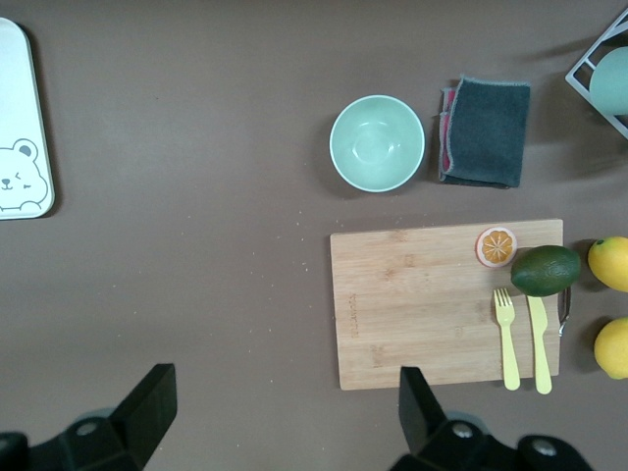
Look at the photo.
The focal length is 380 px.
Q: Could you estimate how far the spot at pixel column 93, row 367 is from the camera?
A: 0.58 m
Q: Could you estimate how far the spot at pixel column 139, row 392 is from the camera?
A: 0.13 m
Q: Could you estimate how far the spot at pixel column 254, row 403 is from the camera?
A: 0.58 m
